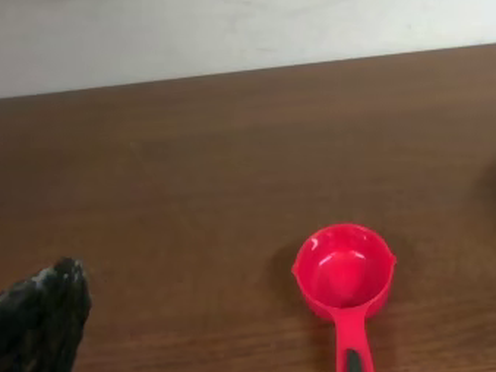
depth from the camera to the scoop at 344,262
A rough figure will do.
roughly 12 inches

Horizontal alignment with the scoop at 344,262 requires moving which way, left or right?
right

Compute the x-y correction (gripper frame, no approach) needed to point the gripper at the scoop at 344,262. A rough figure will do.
right 1 inch and down 6 inches

